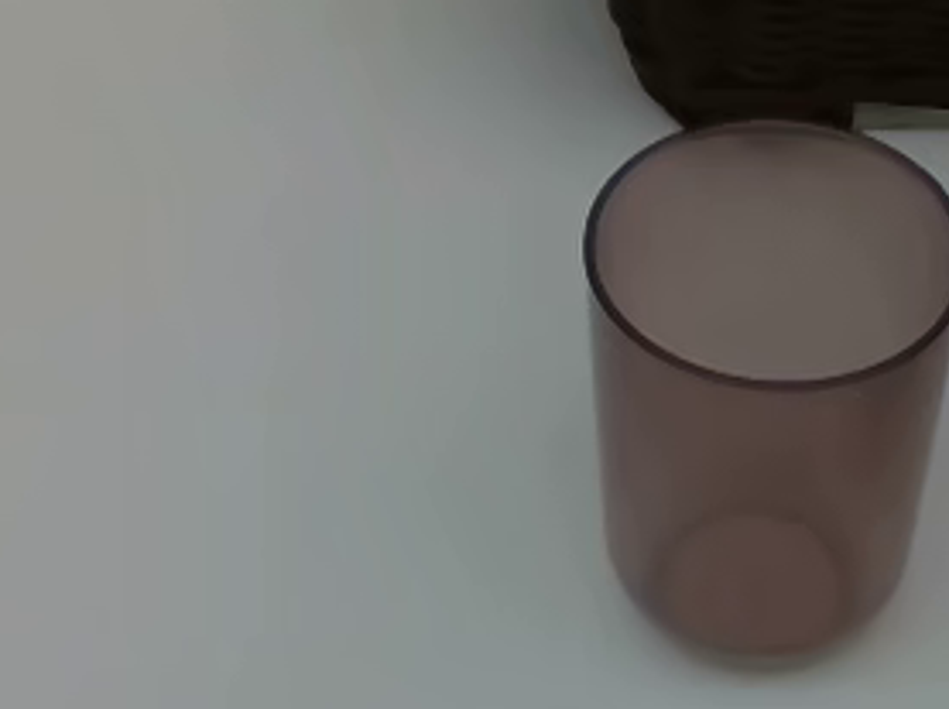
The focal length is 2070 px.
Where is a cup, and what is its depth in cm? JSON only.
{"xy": [775, 388], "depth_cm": 35.2}
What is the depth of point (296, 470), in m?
0.46
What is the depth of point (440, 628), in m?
0.44
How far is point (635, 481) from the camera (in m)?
0.40
